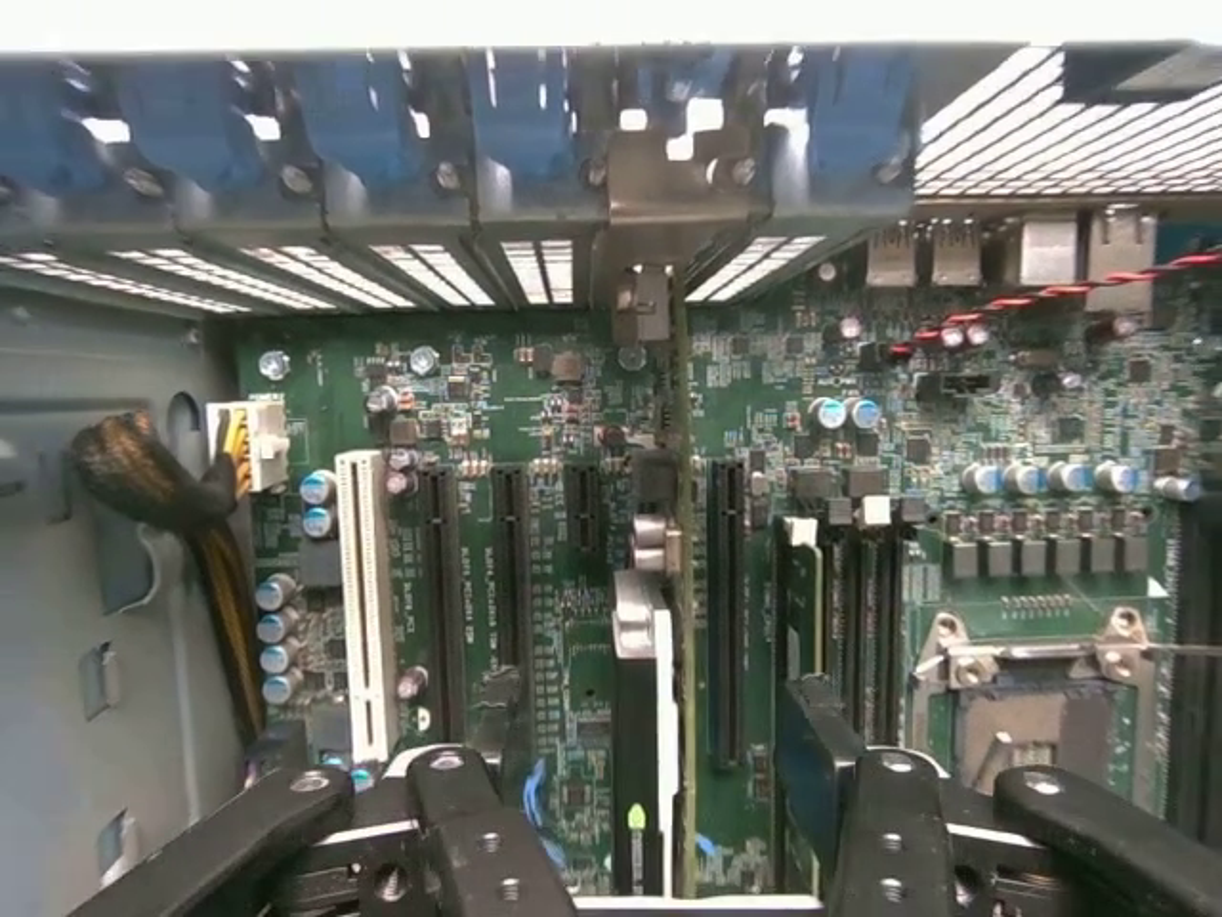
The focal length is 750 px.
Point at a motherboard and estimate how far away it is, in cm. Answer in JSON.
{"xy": [940, 482], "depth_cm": 22.1}
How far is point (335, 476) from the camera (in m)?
0.21
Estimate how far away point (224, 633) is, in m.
0.21
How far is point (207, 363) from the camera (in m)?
0.20
